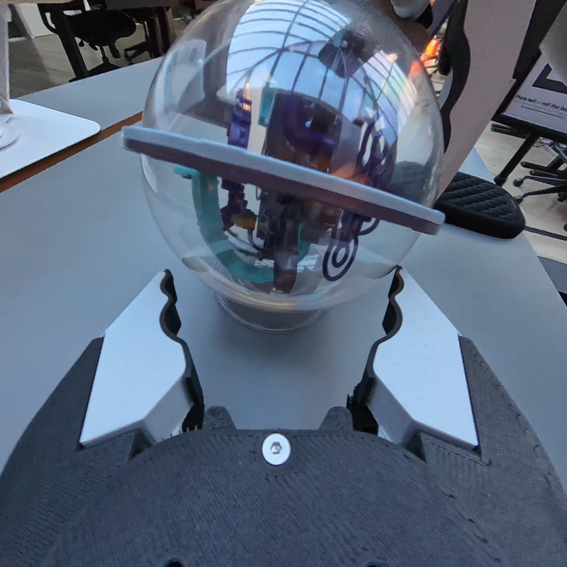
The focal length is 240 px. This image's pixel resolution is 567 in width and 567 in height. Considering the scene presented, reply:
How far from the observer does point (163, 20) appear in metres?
2.343

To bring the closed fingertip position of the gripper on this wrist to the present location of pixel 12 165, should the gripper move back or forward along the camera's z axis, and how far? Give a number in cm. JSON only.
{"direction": "forward", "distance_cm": 10.3}

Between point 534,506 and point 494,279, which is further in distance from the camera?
point 494,279

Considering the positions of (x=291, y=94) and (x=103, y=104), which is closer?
(x=291, y=94)

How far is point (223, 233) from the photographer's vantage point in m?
0.097

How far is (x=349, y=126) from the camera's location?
8.7 cm

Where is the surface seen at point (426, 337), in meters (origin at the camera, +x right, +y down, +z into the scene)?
(0.049, 0.018, 0.081)

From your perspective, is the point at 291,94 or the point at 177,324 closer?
the point at 291,94

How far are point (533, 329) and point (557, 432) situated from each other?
0.092 m

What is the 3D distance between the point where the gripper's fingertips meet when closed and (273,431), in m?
0.110

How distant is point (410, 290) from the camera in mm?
105

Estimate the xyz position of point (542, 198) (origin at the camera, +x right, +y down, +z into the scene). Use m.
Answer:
(2.227, -0.728, 2.046)

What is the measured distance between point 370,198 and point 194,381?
81 mm

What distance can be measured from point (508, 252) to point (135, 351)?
394 millimetres

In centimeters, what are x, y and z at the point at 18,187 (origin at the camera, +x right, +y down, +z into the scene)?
(-27.0, -9.8, 24.3)

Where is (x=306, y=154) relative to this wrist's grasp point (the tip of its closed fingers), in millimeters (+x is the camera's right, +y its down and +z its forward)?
(9, -33, -66)

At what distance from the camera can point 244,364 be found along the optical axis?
16.8 cm

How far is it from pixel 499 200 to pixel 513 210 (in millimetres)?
21

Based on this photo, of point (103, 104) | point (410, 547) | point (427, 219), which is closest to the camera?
point (410, 547)

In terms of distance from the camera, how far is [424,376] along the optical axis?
6.9 cm

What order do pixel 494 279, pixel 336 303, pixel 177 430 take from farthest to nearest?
1. pixel 494 279
2. pixel 336 303
3. pixel 177 430

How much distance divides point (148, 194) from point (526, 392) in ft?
0.950

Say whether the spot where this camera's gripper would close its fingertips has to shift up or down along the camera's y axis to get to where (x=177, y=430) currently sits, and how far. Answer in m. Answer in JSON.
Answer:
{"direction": "down", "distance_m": 0.058}

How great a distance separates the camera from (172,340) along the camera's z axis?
0.266 feet

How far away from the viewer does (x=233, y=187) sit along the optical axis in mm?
85

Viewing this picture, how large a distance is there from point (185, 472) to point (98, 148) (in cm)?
40.0

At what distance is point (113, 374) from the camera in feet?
0.230
